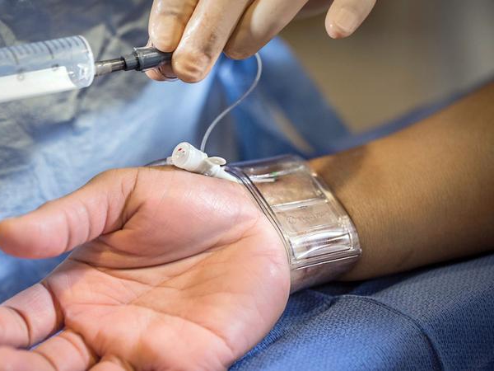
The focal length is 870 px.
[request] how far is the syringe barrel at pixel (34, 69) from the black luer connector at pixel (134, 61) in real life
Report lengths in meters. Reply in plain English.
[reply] I'd say 0.042 m.
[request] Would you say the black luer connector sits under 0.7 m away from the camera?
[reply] Yes
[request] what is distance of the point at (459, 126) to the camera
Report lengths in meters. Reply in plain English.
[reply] Estimated at 0.437 m.
